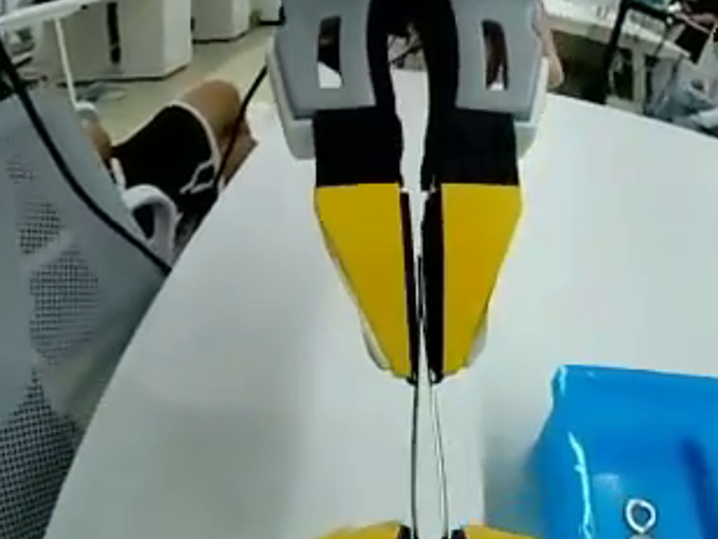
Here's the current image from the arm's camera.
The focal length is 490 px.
Of the pair pixel <365, 430> and pixel <558, 296>, the one farther out is pixel <558, 296>.
Of the pair pixel <675, 428> and pixel <121, 221>, the one farther out is pixel <121, 221>.
Of the pair pixel <612, 36> and pixel <112, 108>, the one farther out is pixel <112, 108>.
Seen from the camera, pixel <138, 89> lies at a depth of 2883mm.
